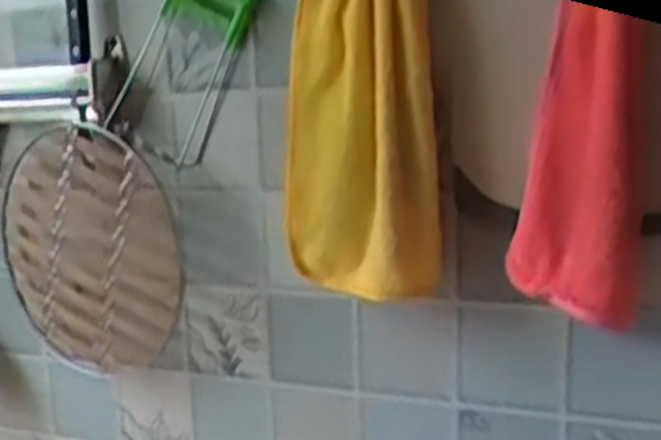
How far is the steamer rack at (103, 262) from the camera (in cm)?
114.6
